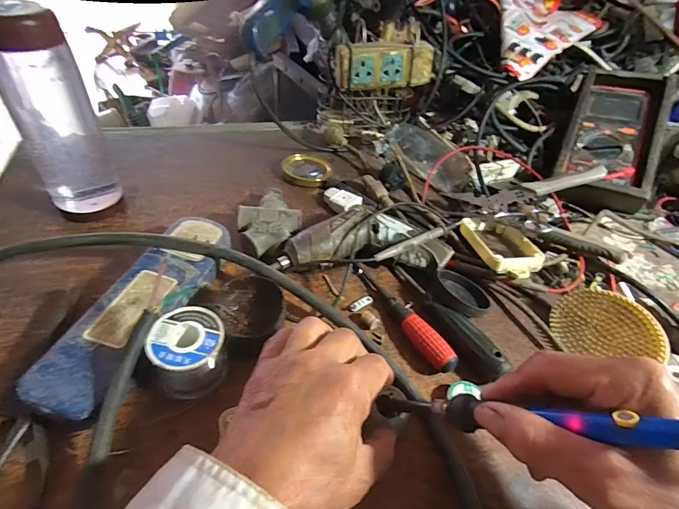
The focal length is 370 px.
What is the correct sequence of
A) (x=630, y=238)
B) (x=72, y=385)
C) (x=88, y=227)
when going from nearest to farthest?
(x=72, y=385), (x=88, y=227), (x=630, y=238)

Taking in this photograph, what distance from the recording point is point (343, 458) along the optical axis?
202 millimetres

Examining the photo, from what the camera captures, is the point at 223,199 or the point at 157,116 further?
the point at 157,116

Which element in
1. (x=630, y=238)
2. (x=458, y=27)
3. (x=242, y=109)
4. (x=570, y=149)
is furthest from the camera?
(x=242, y=109)

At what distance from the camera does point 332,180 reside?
48.7cm

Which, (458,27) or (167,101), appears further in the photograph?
(167,101)

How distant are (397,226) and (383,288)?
7.0 centimetres

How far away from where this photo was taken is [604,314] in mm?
352

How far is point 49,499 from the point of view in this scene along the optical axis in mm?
233

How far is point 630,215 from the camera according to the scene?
1.612 feet

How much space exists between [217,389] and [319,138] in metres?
0.401

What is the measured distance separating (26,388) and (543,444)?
0.316 m

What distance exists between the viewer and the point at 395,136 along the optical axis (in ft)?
1.845

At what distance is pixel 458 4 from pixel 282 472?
2.581 feet

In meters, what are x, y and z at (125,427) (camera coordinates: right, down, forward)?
(-0.151, 0.122, 0.261)

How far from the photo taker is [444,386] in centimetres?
31.8

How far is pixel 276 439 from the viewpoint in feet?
0.639

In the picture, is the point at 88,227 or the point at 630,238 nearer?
the point at 88,227

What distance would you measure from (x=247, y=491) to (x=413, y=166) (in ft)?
1.545

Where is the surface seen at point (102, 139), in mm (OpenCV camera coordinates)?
(-228, -111, 357)

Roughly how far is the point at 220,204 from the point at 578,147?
47.8 cm

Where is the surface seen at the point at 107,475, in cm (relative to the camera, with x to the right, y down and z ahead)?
(-14.6, 13.9, 23.4)

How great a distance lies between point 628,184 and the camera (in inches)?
18.21
